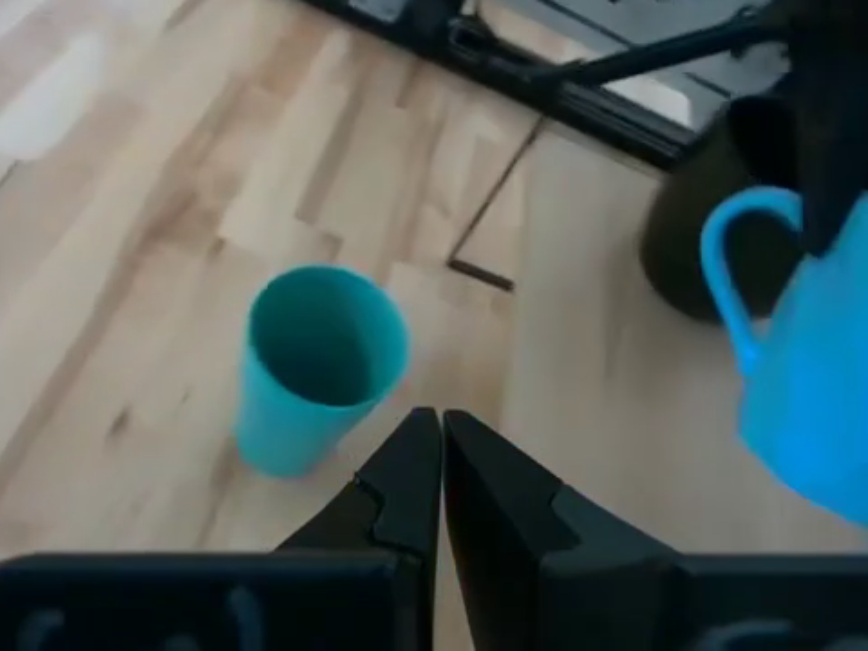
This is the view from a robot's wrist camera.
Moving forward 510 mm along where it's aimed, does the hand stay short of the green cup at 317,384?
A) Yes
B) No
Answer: B)
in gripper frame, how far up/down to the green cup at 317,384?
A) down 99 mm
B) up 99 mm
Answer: A)
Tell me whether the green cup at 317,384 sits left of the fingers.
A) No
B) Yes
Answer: B)
